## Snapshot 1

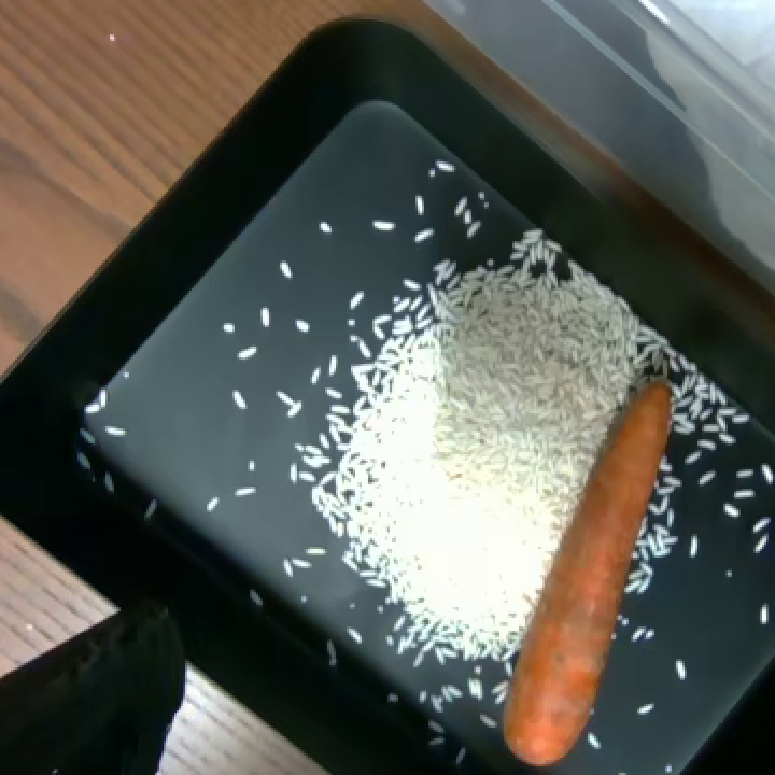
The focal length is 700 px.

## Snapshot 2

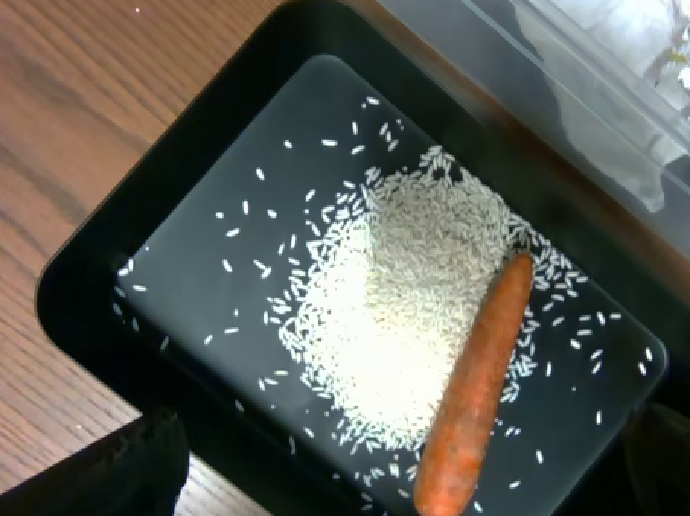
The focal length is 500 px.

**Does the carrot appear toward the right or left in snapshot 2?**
right

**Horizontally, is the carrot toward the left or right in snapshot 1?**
right

